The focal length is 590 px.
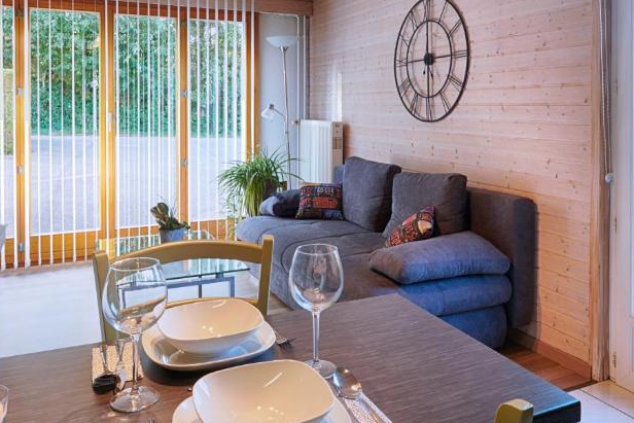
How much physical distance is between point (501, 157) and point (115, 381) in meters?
2.83

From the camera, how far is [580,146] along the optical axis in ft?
9.37

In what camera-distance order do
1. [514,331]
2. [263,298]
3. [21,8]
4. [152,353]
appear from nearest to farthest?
[152,353] < [263,298] < [514,331] < [21,8]

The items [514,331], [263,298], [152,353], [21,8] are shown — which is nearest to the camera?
[152,353]

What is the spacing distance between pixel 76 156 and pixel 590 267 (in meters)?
4.32

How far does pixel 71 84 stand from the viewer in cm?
526

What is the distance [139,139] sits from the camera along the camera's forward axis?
549cm

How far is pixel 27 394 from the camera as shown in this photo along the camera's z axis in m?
1.07

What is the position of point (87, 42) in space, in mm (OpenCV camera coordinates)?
(-2029, -1508, 5300)

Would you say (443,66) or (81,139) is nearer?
(443,66)

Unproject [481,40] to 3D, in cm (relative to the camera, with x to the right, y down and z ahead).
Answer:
(101, -105, 352)

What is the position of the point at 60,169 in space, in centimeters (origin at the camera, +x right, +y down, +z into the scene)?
(-224, -38, 530)

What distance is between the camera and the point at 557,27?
2940mm

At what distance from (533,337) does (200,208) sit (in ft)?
11.6

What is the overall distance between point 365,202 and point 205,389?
3459mm

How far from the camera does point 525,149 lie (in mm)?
3239

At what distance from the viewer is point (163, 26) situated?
18.1ft

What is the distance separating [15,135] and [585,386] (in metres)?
4.74

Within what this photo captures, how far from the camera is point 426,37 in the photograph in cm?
407

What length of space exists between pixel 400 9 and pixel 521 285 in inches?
91.7

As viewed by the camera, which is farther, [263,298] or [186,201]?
[186,201]

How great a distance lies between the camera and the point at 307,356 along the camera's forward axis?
1.20m

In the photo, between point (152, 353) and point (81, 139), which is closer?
point (152, 353)
